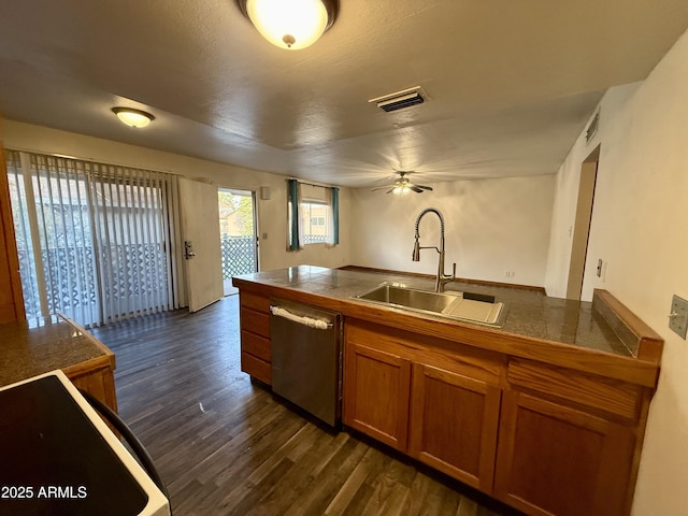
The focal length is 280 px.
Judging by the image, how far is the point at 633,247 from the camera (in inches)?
45.9

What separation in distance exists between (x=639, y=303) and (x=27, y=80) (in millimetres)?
3700

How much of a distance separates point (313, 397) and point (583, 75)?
88.4 inches

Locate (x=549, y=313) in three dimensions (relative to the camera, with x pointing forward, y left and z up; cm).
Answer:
(139, -104, -28)

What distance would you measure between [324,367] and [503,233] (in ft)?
16.7

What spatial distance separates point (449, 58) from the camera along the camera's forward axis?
1187 millimetres

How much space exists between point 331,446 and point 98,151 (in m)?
3.96

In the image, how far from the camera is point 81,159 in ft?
10.1

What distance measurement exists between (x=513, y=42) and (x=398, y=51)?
17.2 inches

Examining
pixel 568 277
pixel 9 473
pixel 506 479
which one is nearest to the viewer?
pixel 9 473

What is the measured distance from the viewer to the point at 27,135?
2.74m

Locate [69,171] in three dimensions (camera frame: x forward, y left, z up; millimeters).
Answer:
(3023, 3010, 948)

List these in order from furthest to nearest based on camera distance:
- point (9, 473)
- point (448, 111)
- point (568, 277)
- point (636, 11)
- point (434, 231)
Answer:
point (434, 231), point (568, 277), point (448, 111), point (636, 11), point (9, 473)

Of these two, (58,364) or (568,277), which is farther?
(568,277)

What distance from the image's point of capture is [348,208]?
7.40m

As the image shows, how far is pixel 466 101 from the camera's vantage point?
158 centimetres

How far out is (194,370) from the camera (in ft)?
8.05

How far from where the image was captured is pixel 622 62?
1.13m

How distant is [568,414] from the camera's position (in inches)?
42.2

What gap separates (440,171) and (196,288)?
14.2ft

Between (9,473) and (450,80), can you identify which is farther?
(450,80)

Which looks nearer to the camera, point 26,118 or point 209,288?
point 26,118

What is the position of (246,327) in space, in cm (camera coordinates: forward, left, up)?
(222, 78, -56)
